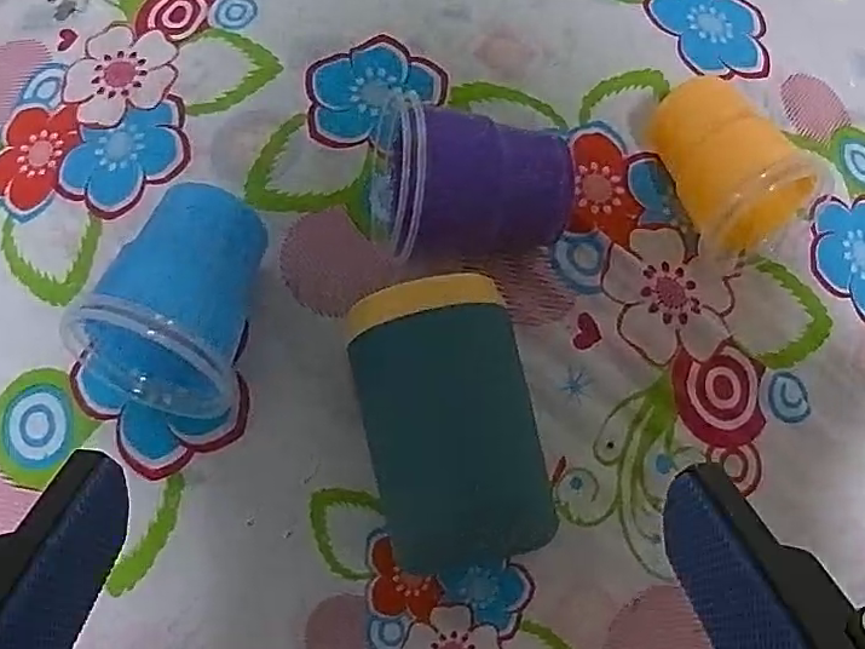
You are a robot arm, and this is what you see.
Would a block dropped immediately to the image-right of the purple cup at 482,182 crowd the space between the purple cup at 482,182 and the orange cup at 730,164? Return JSON. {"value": "yes"}
Reading the picture upward from its lower edge, which comes last, the purple cup at 482,182 or the blue cup at 173,303? Return JSON. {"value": "the purple cup"}
Which way would a fan aimed from the orange cup at 730,164 at the blue cup at 173,303 push the air, right or left as seen by the camera? Return JSON. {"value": "left"}
Would the blue cup at 173,303 be on the left or right hand side of a person facing the camera head-on? Return JSON. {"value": "right"}
